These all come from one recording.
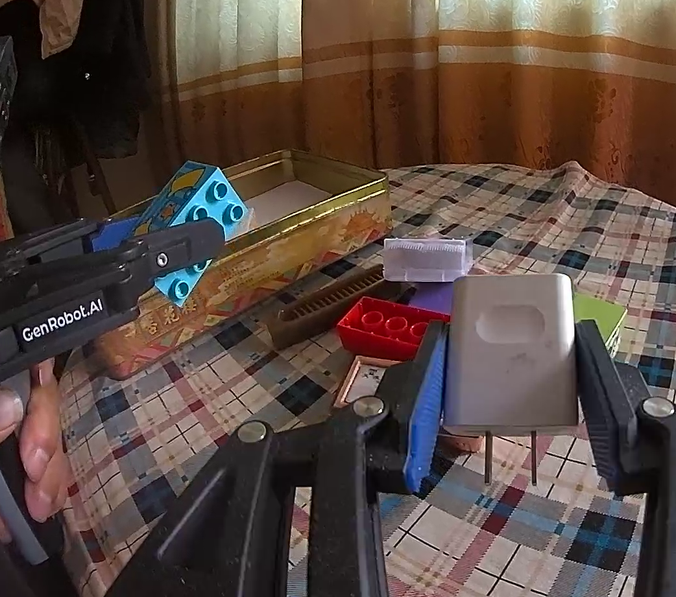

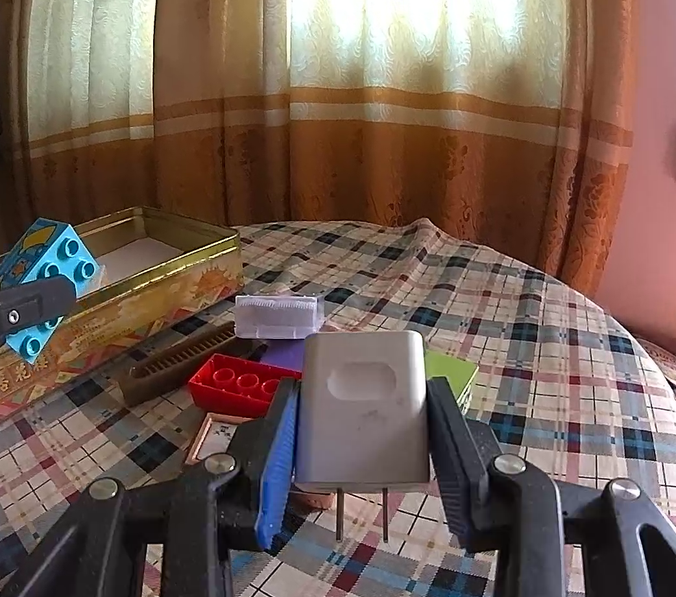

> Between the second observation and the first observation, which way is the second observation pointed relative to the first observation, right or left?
right
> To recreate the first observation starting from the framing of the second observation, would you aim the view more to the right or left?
left
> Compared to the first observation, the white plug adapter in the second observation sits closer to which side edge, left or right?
left
